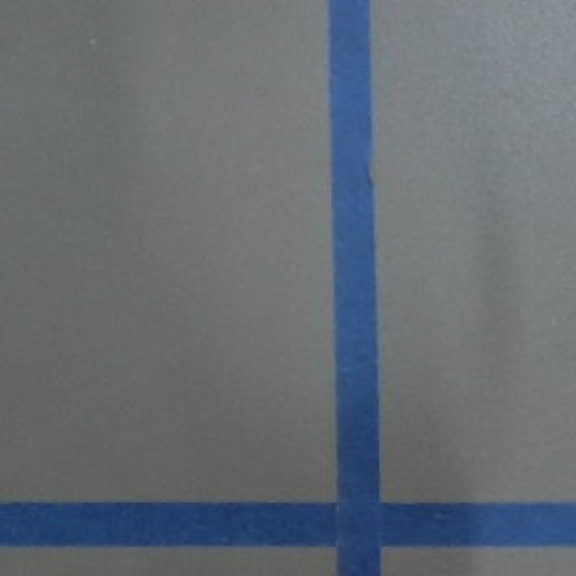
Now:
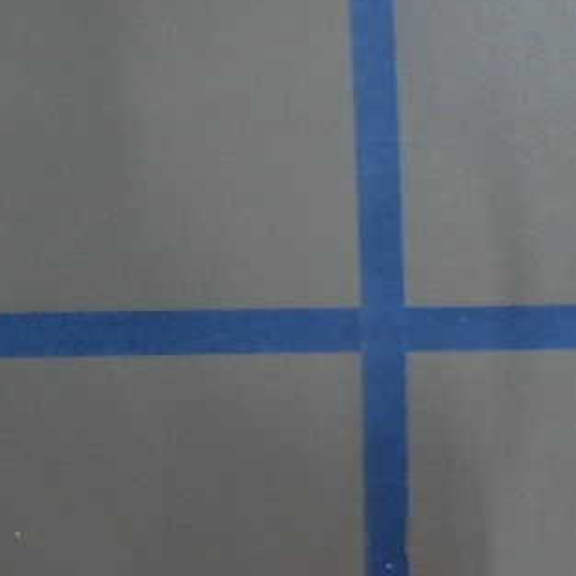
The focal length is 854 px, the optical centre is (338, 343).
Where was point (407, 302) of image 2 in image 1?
[382, 498]
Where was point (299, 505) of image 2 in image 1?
out of view
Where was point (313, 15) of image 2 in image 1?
[297, 216]
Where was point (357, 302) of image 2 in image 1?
[334, 497]
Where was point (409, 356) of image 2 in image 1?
[384, 550]
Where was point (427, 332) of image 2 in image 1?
[402, 527]
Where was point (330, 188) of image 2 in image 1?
[310, 384]
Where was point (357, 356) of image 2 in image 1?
[334, 549]
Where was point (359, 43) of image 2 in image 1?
[341, 243]
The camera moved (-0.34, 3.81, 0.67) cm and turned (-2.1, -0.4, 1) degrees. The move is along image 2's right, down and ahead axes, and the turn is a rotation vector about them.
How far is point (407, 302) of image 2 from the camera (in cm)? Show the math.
In image 1: (382, 498)
Lens distortion: small
Without the rotation = (382, 498) rotated by (2.1, 0.4, -1) degrees = (390, 465)
Parallax in y = 465 - 302 = 163 px
Pixels from centre = 465 - 343 = 122 px
Depth = (focal length · move down - pixels from centre · move ahead) / parallax = (854 · 3.81 - 122 · 0.67) / 163 = (3253.74 - 81.74) / 163 = 3172 / 163 = 19.5 cm
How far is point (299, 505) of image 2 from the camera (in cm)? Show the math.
In image 1: out of view, so can't triangulate
Depth by eye ≈ 19.2 cm
